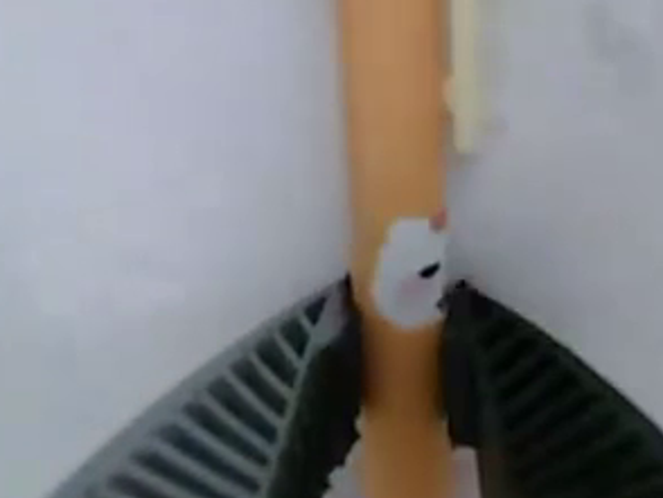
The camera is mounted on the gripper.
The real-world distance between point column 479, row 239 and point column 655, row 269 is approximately 1.0 inches.
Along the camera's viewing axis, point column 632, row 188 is 5.5 inches out.
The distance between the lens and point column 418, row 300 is 5.1 inches.
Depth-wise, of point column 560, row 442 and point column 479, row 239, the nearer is point column 560, row 442.
